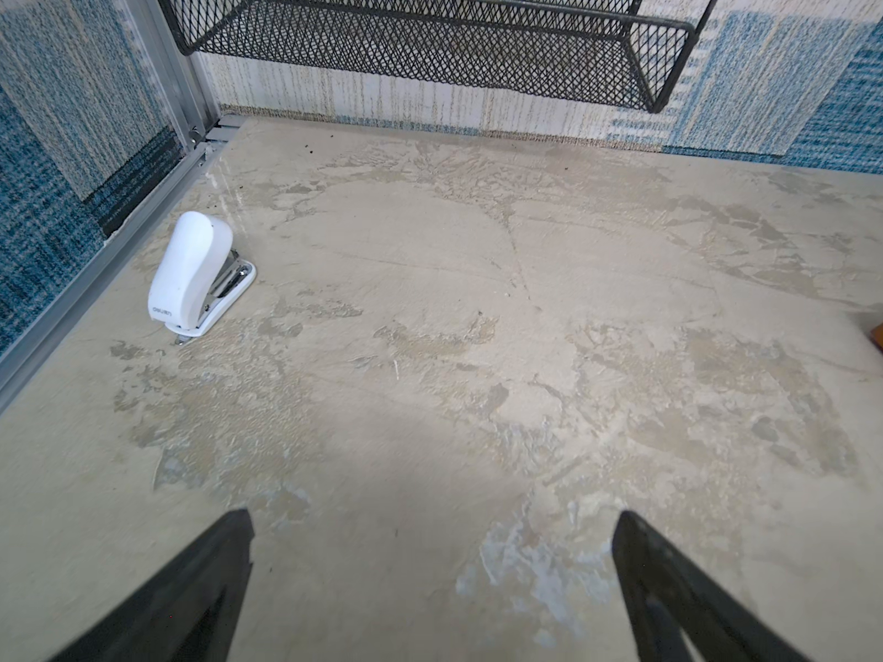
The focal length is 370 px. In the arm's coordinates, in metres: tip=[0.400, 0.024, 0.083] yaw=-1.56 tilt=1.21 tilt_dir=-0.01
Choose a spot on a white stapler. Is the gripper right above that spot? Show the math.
White stapler: at (195, 274)
Spot straight below the gripper: (423, 583)
Offset right in the picture ≈ -0.123 m
Offset up in the picture ≈ 0.122 m
Picture right, in the arm's axes = (cos(yaw), sin(yaw)) = (cos(-1.56), sin(-1.56)) = (0.011, -1.000)
Picture up, in the arm's axes = (-sin(yaw), cos(yaw)) = (1.000, 0.011)
Move = offset right × picture right + offset up × picture up = -0.123 × (0.011, -1.000) + 0.122 × (1.000, 0.011) = (0.121, 0.124) m
New position = tip + move = (0.400, 0.024) + (0.121, 0.124) = (0.521, 0.148) m
Distance to move = √(0.121² + 0.124²) = 0.173 m
Lined up (within 0.02 m)? 0.173 ≥ 0.02, so no
